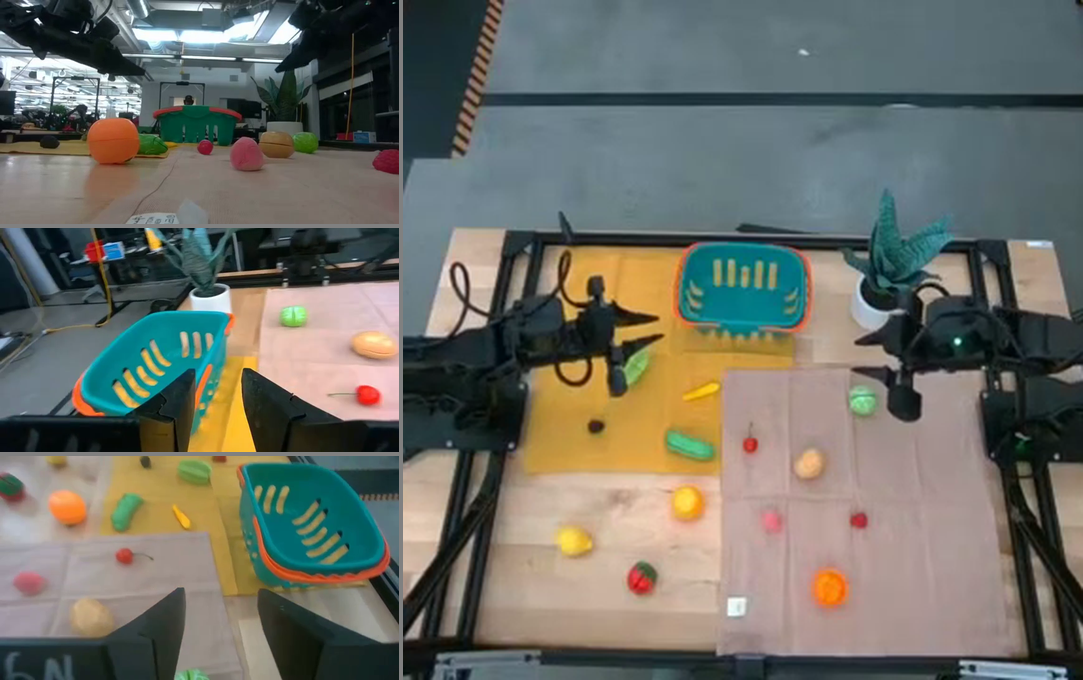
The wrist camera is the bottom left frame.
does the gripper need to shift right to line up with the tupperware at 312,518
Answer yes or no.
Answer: yes
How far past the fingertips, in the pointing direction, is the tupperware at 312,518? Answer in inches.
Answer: 11.5 in
